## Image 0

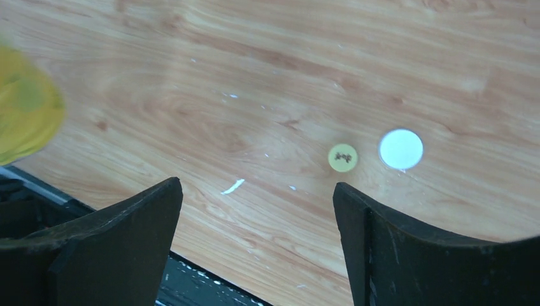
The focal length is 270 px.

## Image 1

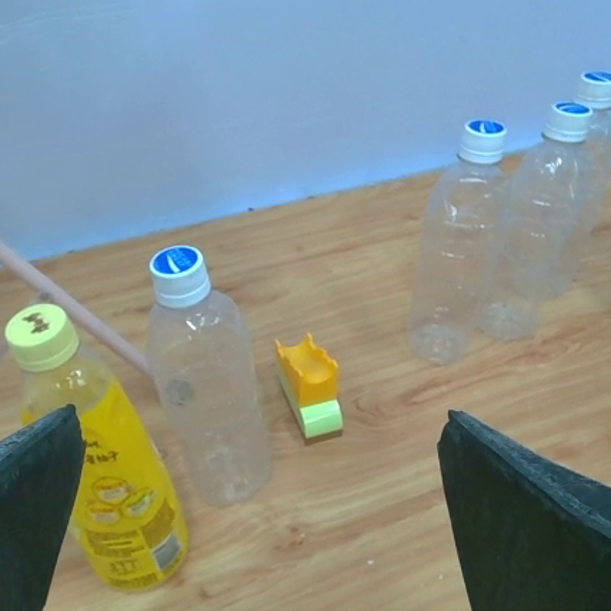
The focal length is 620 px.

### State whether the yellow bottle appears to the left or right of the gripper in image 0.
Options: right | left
left

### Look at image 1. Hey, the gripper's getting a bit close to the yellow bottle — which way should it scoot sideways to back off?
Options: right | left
right

